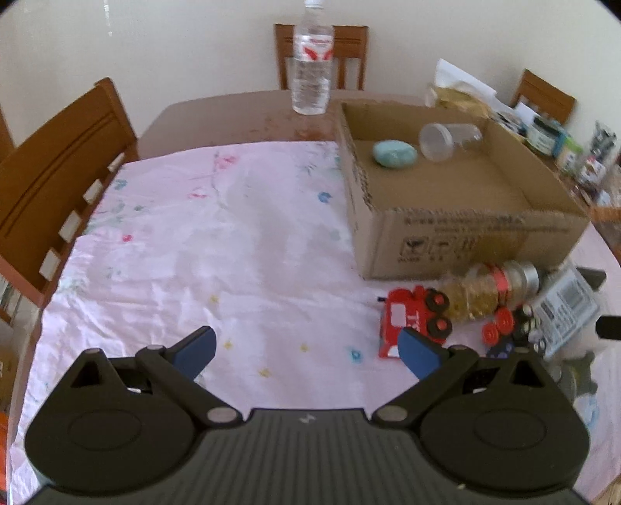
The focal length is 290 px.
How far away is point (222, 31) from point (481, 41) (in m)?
1.210

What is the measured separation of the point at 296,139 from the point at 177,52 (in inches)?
40.27

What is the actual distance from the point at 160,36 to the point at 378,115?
3.754 ft

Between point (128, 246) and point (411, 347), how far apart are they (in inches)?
10.75

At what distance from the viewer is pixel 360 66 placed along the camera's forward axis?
3.297ft

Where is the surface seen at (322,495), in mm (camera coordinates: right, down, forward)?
(2, 40, 37)

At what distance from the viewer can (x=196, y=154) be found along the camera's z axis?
14.44 inches

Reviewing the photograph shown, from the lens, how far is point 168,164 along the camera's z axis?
0.353m

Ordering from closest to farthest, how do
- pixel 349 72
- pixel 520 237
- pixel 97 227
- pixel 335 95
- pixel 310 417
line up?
1. pixel 310 417
2. pixel 520 237
3. pixel 97 227
4. pixel 335 95
5. pixel 349 72

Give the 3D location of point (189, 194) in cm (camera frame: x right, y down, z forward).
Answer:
(-13.6, -7.7, 30.9)

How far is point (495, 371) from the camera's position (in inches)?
2.97

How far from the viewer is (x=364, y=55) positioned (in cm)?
97.4

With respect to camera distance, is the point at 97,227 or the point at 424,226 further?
the point at 97,227

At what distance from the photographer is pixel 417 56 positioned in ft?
3.341

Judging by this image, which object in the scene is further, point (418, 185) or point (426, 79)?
point (426, 79)

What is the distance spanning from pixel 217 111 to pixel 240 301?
0.445 metres

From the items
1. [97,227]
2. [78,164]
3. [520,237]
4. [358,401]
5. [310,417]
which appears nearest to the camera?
[310,417]

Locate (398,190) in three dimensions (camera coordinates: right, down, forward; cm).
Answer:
(9.9, -7.6, 29.7)

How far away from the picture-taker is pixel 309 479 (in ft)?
0.134

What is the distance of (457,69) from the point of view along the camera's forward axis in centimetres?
41.4

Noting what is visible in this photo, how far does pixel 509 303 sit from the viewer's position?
19.1 cm

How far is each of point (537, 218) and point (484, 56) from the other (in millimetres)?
1453

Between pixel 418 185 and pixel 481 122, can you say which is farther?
pixel 481 122
